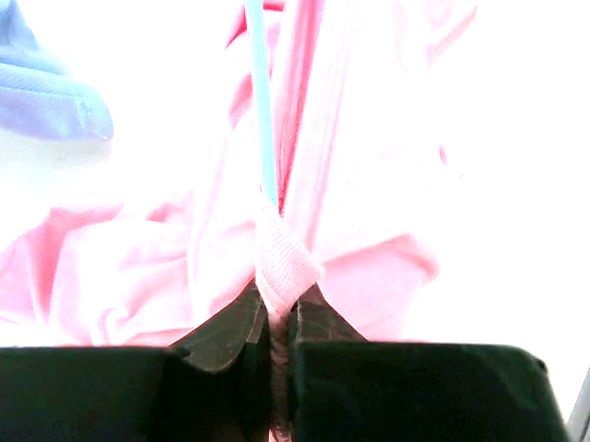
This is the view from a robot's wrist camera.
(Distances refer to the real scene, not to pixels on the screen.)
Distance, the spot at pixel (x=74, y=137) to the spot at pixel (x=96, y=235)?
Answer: around 58 millimeters
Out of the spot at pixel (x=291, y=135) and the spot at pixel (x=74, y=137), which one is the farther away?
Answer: the spot at pixel (x=74, y=137)
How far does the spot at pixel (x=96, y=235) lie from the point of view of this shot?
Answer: around 247 millimeters
